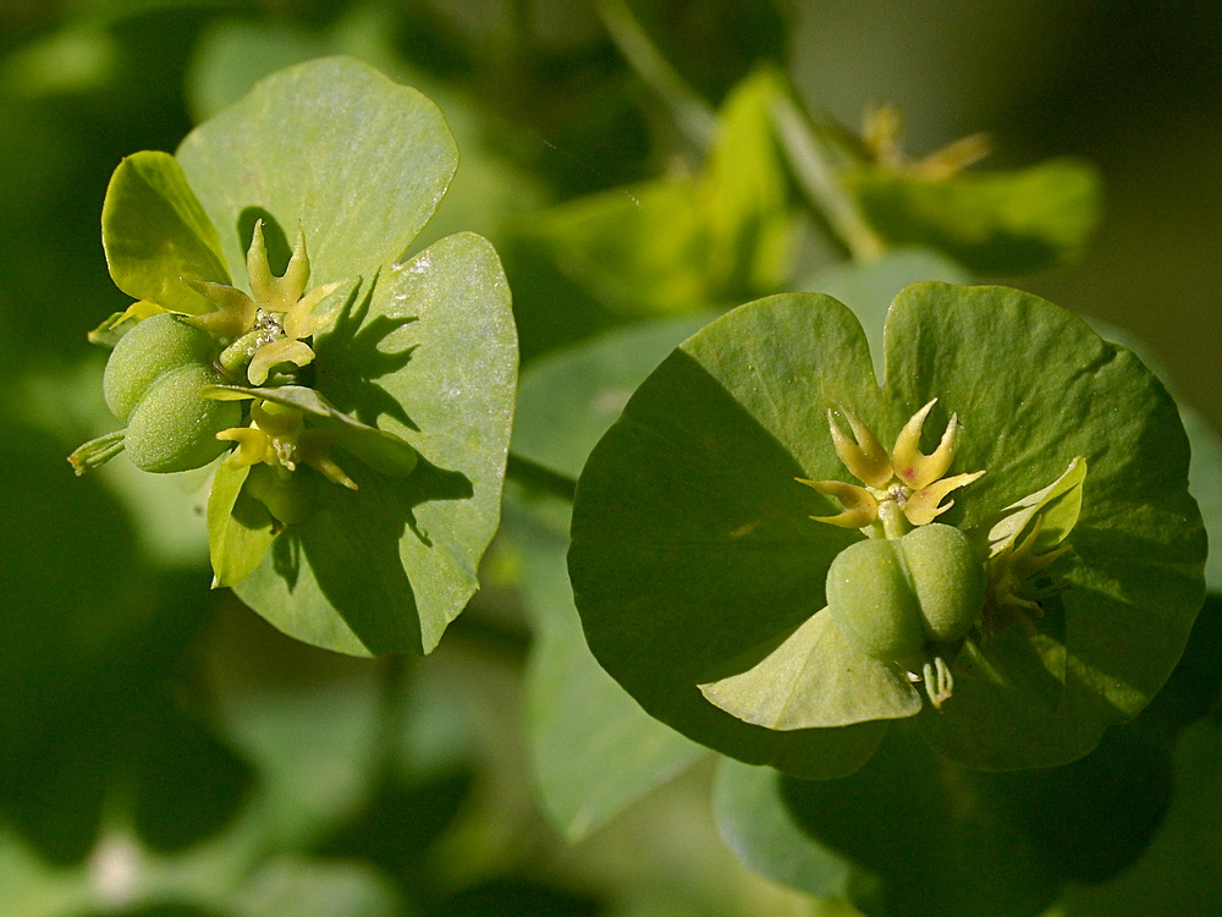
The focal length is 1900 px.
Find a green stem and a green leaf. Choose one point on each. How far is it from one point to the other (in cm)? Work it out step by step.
Green stem: at (823, 181), depth ≈ 6.7 cm
Green leaf: at (765, 563), depth ≈ 4.6 cm
Gap in the image plane ≈ 1.3 cm
Depth gap = 6.7 - 4.6 = 2.1 cm
Straight-line distance = √(gap in the image plane² + depth gap²) = √(1.3² + 2.1²) = 2.5 cm
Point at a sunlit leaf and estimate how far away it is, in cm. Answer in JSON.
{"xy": [985, 213], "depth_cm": 6.5}
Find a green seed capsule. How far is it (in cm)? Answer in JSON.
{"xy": [907, 593], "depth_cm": 4.3}
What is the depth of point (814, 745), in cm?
4.6
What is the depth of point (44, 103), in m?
0.074
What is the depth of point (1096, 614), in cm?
4.6
